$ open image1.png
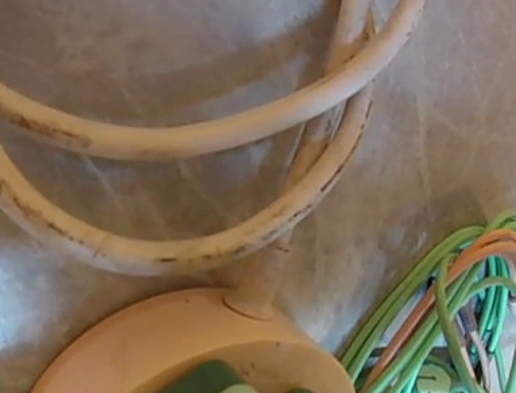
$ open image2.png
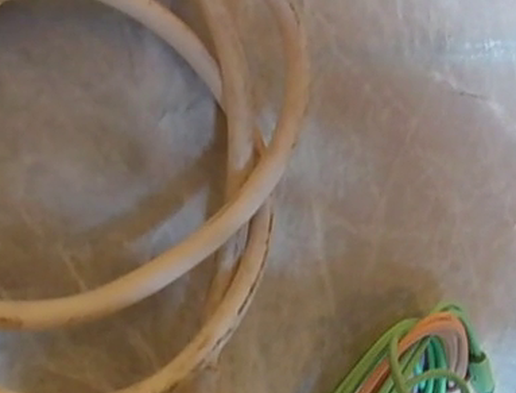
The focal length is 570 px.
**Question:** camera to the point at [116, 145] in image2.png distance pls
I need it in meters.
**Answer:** 0.142

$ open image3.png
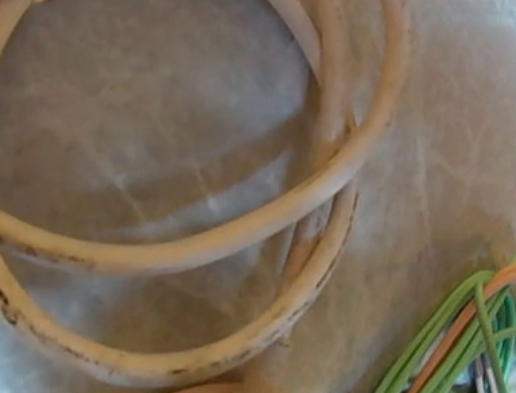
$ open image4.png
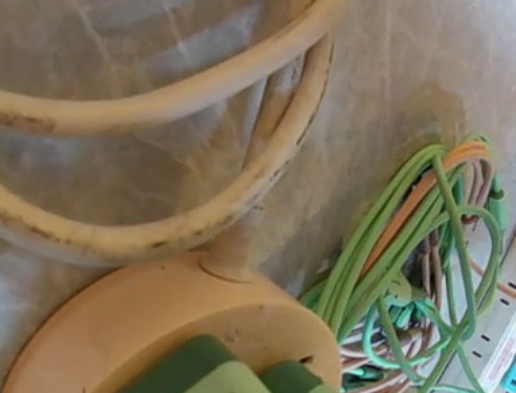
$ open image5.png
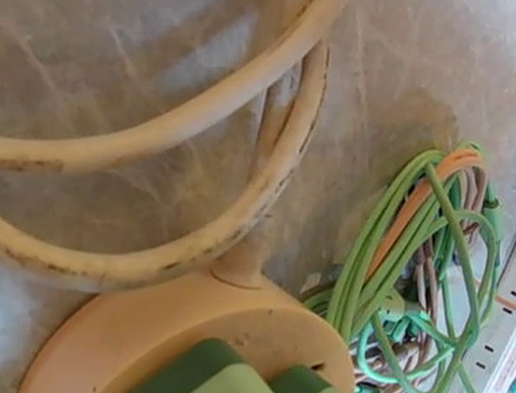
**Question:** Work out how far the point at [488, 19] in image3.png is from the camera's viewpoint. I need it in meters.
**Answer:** 0.208

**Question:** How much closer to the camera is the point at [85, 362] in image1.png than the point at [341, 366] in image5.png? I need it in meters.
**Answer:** 0.022

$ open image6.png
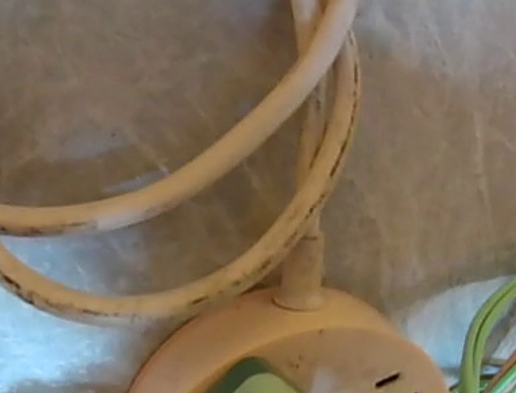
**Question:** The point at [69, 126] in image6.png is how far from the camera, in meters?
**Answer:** 0.129

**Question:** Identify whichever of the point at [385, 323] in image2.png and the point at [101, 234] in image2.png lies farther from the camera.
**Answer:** point at [385, 323] in image2.png

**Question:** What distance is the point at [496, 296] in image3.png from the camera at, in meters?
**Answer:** 0.218

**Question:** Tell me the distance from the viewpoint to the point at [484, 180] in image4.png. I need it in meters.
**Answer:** 0.257

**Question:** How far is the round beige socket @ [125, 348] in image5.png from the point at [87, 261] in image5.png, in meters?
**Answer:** 0.023

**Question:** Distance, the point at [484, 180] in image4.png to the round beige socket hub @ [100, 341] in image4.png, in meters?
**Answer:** 0.206

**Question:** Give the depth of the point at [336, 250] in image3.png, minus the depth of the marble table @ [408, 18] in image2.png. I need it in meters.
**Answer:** -0.064

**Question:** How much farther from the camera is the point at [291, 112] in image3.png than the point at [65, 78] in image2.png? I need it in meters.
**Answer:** 0.026

